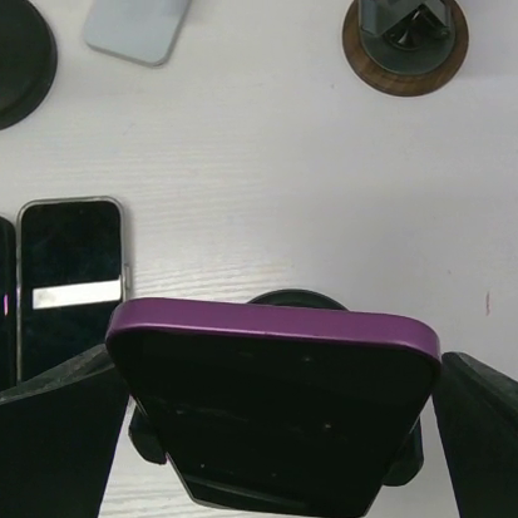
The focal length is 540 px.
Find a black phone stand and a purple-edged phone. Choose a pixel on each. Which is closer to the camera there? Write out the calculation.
Black phone stand: at (153, 450), depth ~ 15.9 cm
Purple-edged phone: at (282, 391), depth ~ 12.0 cm
Depths: 12.0 < 15.9
Answer: purple-edged phone
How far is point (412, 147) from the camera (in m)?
0.40
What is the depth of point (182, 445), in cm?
14.8
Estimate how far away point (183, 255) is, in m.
0.38
